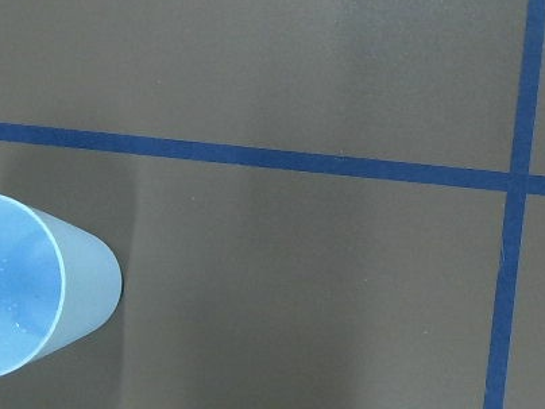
**what is distance of the spot at <464, 247> to the camera**
12.5 inches

**depth of the spot at <467, 134>**
12.6 inches

**From the camera, how far is the spot at <147, 72>?**
13.9 inches

**how far the spot at <320, 382> from the spot at <464, 247>**
4.1 inches

**What's the range from the camera to the spot at <279, 219>?**
13.2 inches

**From the spot at <279, 219>, how far is the spot at <147, 72>?**
4.3 inches

**please estimate depth for the spot at <429, 251>**
12.6 inches

